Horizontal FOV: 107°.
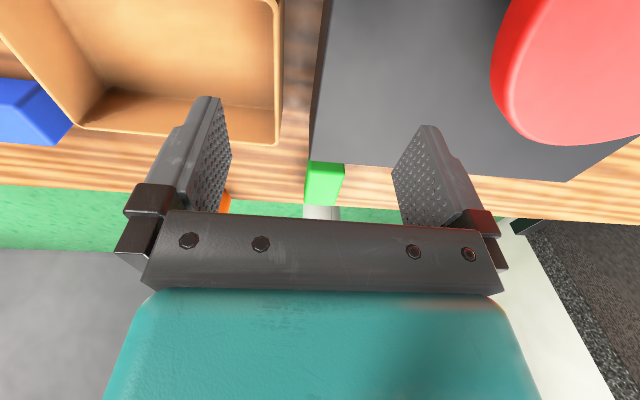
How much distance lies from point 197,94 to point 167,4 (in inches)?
3.00

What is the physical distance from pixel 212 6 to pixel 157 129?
11.5 cm

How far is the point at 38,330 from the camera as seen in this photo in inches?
82.26

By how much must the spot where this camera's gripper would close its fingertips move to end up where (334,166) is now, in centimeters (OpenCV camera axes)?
(1.9, -1.3, 18.9)

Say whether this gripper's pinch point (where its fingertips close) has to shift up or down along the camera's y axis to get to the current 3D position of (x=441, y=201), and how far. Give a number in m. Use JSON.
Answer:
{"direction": "down", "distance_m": 0.032}

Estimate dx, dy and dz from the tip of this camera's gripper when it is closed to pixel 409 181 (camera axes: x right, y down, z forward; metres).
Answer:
(0.046, 0.022, -0.003)

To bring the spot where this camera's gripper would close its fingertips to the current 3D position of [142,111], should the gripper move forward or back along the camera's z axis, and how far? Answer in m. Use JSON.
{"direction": "forward", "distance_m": 0.106}

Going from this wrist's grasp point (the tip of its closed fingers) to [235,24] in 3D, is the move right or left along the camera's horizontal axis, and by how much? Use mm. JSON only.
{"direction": "left", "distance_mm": 70}

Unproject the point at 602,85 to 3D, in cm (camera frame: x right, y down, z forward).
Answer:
(14.1, -5.7, 12.0)

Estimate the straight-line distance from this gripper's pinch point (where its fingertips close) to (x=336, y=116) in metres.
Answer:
0.080

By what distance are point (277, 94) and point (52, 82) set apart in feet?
0.577

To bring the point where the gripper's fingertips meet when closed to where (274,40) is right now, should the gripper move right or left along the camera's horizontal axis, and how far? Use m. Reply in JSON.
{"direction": "left", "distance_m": 0.030}

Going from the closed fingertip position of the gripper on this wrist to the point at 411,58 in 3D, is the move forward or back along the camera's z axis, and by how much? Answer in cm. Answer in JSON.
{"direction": "forward", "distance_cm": 3.2}

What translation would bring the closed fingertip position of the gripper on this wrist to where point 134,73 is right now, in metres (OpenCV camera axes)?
(-0.179, -0.091, 0.103)

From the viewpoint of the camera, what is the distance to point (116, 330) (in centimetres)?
216.7

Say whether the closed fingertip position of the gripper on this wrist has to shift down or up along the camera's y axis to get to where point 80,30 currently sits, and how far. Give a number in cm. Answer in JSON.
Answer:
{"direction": "up", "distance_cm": 11.1}

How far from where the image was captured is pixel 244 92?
248 mm

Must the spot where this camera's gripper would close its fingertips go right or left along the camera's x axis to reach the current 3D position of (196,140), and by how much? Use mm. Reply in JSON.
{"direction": "left", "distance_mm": 46}

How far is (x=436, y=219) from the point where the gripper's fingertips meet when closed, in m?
0.068

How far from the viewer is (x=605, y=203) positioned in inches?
17.56
